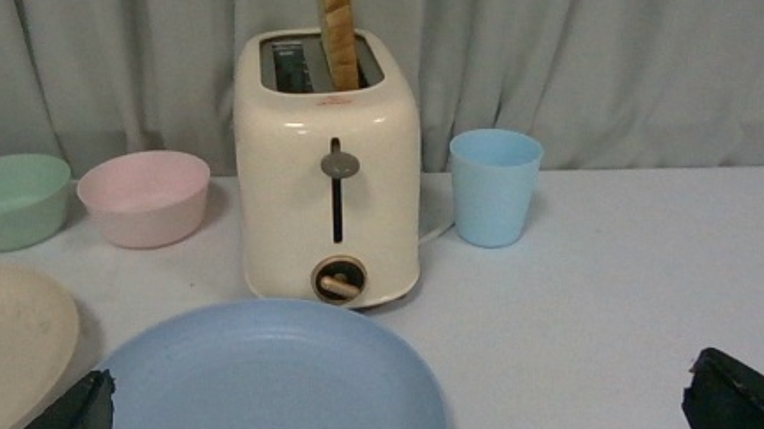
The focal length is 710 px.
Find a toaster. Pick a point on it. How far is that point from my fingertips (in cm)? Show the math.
Where the fingertips would meet: at (369, 375), depth ≈ 10.0 cm
Toaster: at (327, 156), depth ≈ 45.4 cm
Forward = object depth - fingertip depth = 45.4 - 10.0 = 35.4 cm
Right of the fingertips ≈ 0.0 cm
Down from the fingertips ≈ -6.2 cm
Straight-line distance = √(forward² + right² + down²) = √(35.4² + 0.0² + (-6.2)²) = 35.9 cm
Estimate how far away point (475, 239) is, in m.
0.604
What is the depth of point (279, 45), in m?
0.597
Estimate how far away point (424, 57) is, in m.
0.644
